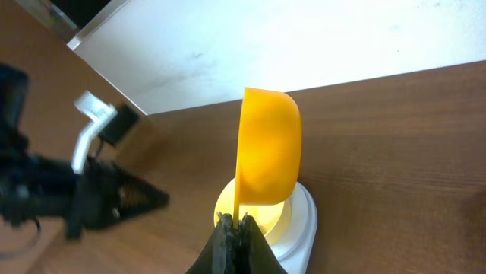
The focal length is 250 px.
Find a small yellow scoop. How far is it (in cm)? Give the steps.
Pixel: (270, 125)
Edge pixels: (265, 204), (273, 92)
Size in pixels = sqrt((273 - 265)^2 + (204 - 92)^2) = 112 px
True size ≈ 5.0 cm
Depth = focal length * true size / size in pixels = 250 * 5.0 / 112 = 11.2 cm
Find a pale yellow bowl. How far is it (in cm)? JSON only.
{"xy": [277, 224], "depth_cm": 31.8}
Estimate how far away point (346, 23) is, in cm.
43.6
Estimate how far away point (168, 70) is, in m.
0.76
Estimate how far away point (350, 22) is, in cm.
43.2
